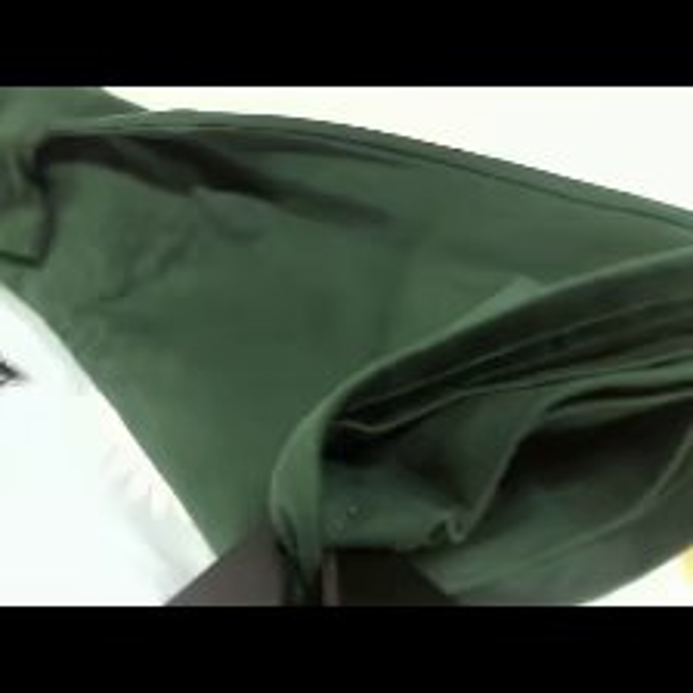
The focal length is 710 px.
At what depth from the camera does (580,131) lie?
343mm

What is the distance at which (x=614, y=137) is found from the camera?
0.34 m

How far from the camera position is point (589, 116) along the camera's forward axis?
13.41 inches

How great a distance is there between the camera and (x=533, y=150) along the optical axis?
35.2cm

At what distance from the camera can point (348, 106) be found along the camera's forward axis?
38.4 centimetres

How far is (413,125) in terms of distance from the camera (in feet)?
1.23

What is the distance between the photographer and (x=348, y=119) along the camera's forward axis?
38.6 centimetres
